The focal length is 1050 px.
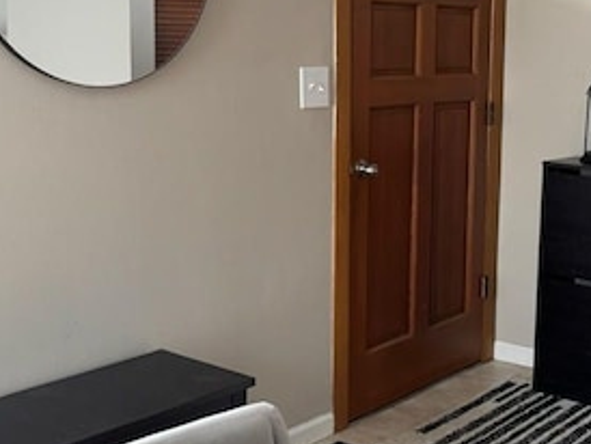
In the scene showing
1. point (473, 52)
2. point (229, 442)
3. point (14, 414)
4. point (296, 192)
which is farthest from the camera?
point (473, 52)

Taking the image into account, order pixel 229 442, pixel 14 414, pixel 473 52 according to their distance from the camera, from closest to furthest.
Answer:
pixel 229 442
pixel 14 414
pixel 473 52

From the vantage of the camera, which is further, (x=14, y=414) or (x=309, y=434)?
(x=309, y=434)

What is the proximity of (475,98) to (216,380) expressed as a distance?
1.76m

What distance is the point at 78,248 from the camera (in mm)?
2701

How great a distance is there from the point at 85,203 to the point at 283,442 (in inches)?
56.0

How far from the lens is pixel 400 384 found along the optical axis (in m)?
3.80

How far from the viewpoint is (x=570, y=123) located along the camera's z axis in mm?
3873

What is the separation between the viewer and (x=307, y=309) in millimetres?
3361

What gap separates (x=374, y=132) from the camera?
3.51 meters

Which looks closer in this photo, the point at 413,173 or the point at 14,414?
the point at 14,414

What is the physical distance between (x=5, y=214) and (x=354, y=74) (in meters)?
1.29

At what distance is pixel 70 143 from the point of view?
264 cm

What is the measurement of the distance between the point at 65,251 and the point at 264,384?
2.81ft

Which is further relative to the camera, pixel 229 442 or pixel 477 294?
pixel 477 294

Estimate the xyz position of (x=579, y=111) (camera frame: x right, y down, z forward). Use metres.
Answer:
(1.06, -0.42, 3.84)

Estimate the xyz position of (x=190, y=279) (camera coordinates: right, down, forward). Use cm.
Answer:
(-29, 16, 299)

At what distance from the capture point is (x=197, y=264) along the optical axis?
301 centimetres

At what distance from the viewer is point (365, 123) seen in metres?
3.47

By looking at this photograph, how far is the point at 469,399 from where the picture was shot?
3.81m

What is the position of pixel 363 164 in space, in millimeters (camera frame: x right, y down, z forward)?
(225, -188, 3460)

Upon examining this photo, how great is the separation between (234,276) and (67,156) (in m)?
0.68

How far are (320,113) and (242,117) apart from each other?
0.33 metres
